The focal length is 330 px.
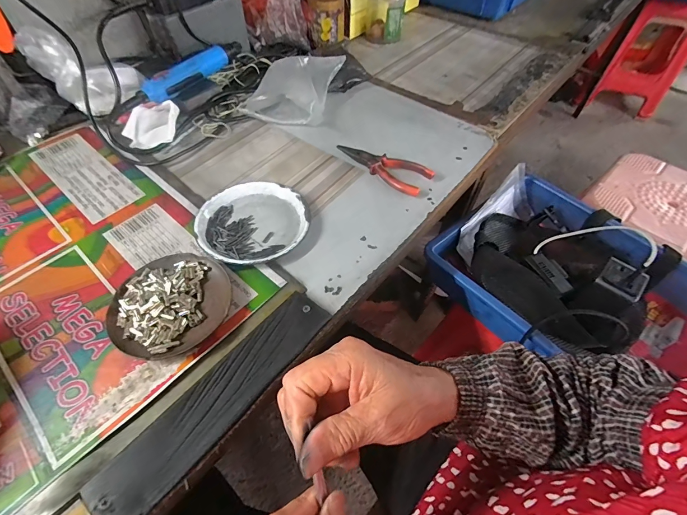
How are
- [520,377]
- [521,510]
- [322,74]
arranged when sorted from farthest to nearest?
[322,74]
[520,377]
[521,510]

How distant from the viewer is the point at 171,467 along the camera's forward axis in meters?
0.26

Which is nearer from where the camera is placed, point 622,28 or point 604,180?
point 604,180

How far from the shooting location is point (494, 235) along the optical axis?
58.9 centimetres

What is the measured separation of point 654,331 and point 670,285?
0.251 ft

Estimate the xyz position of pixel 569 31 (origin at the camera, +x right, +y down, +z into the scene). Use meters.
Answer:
(0.561, -0.563, 0.829)

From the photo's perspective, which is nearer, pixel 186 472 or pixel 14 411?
pixel 186 472

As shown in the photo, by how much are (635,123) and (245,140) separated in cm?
222.5

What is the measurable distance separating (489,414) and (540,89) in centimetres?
64.5

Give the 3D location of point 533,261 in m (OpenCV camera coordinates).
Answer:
(0.284, 0.006, 0.500)

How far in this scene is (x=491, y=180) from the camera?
1.57 m

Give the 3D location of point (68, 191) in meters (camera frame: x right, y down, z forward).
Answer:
(-0.368, -0.088, 0.448)

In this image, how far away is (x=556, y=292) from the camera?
47.1 cm

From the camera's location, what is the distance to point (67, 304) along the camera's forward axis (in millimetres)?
347

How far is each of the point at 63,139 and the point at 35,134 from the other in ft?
0.12

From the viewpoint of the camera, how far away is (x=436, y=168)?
497 millimetres

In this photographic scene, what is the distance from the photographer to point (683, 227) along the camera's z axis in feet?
2.22

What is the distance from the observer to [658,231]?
0.68m

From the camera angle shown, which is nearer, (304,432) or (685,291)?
(304,432)

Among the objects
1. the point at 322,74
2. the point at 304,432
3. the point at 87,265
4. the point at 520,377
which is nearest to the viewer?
the point at 304,432

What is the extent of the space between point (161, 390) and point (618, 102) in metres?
2.60

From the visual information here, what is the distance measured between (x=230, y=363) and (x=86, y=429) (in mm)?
122

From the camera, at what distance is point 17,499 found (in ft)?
0.81
